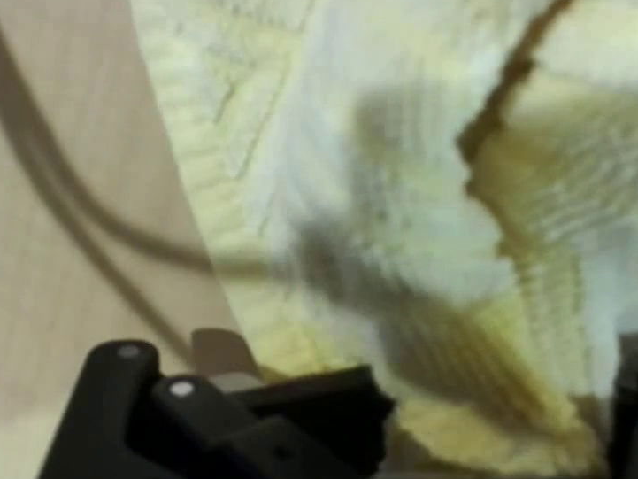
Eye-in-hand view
Depth reading at the towel at <521, 149>?
A) 0.054 m
B) 0.115 m
B)
I want to know how far pixel <586, 142> is from the camera.
A) 0.184 m
B) 0.304 m
C) 0.111 m
C)
Depth-wise, which is further back, pixel <98, 376> or pixel <49, 337>?
A) pixel <98, 376>
B) pixel <49, 337>
B)
Which is nearer to us in this shot, pixel <199, 241> or pixel <372, 354>?
A) pixel <199, 241>
B) pixel <372, 354>
B)
